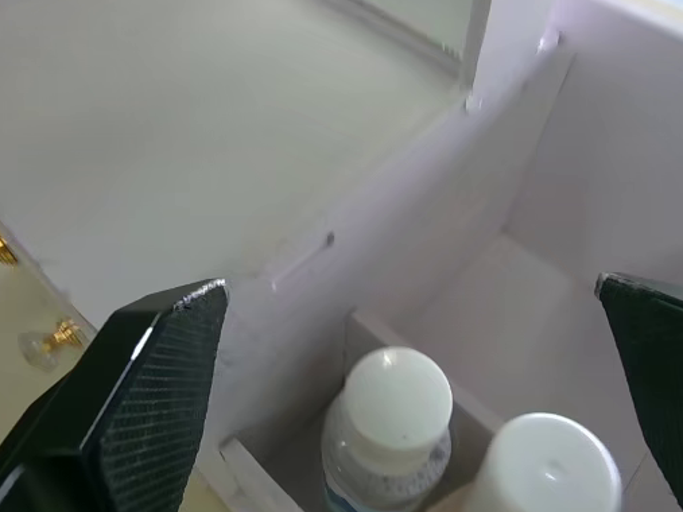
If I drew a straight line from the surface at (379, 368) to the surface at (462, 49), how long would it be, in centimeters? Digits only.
10.2
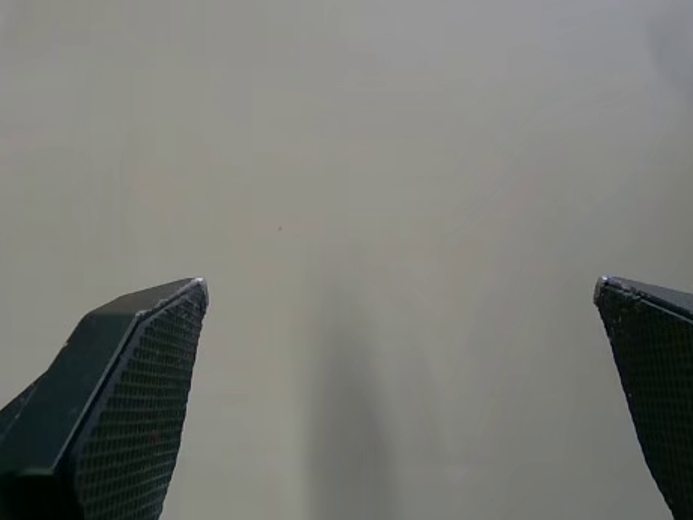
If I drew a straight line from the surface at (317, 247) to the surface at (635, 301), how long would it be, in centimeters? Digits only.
9.8
